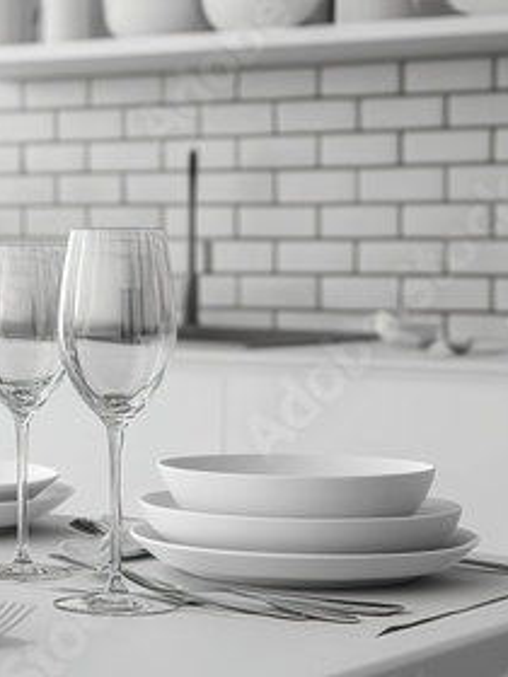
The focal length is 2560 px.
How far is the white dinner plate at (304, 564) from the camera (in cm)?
159.3
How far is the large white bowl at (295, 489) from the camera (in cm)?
163.2
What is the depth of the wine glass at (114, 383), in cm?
153.5
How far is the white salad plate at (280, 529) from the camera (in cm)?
161.0
